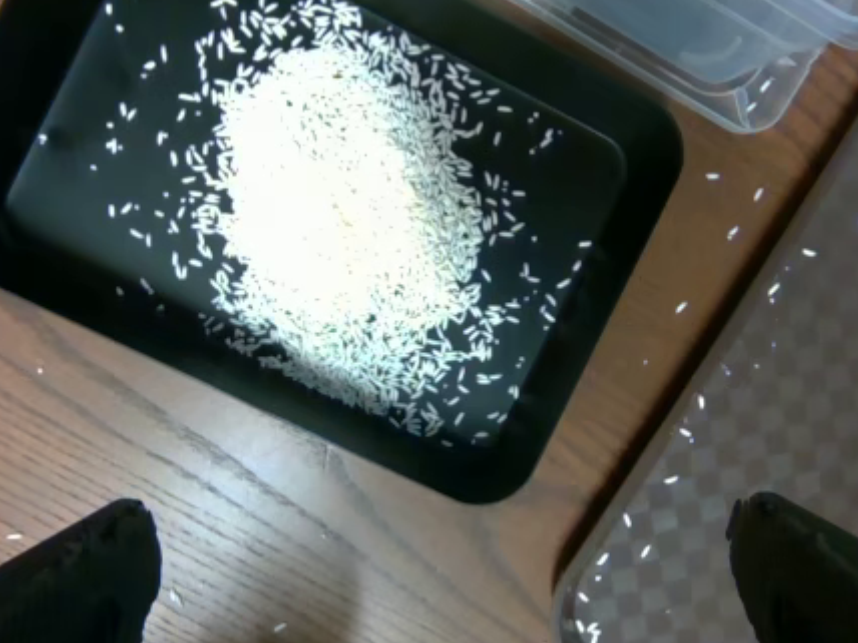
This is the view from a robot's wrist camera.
**To centre the black tray at column 9, row 193 in a zoomed-in view, which direction should the image itself be dragged, left or right?**
right

**Which side edge, right or left, would the brown tray at column 828, row 413 leave the frame through if it took the shortest horizontal path out?**
right

